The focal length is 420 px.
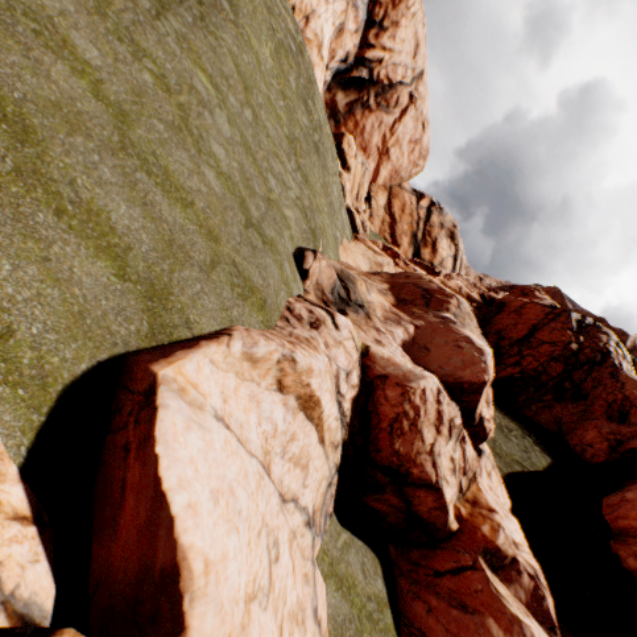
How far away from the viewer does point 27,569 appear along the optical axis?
430 centimetres

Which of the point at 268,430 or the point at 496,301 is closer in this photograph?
the point at 268,430

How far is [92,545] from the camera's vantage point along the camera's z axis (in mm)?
5490

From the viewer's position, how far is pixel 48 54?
8.80 metres

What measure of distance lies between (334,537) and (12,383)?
975cm

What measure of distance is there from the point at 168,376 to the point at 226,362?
2.01 metres

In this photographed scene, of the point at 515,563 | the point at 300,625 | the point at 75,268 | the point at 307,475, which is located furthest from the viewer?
the point at 515,563

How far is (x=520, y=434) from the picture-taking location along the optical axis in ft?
92.4

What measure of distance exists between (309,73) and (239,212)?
19.7 m

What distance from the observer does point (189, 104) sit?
13.2m

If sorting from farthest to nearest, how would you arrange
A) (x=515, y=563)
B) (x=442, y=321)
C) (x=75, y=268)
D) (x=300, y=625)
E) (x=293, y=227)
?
1. (x=442, y=321)
2. (x=293, y=227)
3. (x=515, y=563)
4. (x=300, y=625)
5. (x=75, y=268)

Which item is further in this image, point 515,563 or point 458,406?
point 458,406

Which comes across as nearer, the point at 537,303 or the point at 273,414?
the point at 273,414

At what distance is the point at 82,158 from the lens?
323 inches

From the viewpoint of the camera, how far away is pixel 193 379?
6.98m

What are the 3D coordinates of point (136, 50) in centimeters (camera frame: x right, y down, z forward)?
(-481, -706, 1194)

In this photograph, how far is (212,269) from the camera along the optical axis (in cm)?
1033

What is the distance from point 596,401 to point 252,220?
110 feet

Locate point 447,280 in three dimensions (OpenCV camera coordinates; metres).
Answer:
(13.74, -3.94, 44.59)

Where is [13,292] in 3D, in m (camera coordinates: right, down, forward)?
(-4.04, -0.33, 5.81)

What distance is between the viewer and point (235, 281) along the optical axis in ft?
35.9

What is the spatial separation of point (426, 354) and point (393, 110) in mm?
47058

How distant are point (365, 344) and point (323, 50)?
118ft
